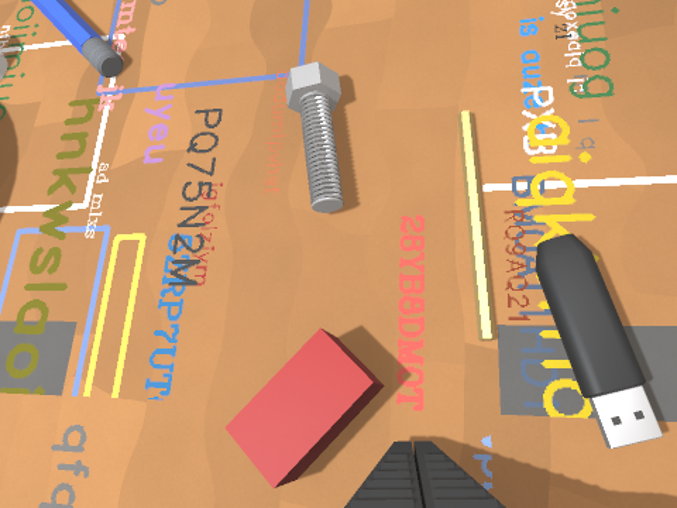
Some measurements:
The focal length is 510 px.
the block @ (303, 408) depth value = 12.5 centimeters.
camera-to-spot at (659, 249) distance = 13.2 centimeters.
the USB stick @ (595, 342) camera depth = 12.0 centimeters.
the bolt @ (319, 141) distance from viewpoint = 15.4 centimeters.
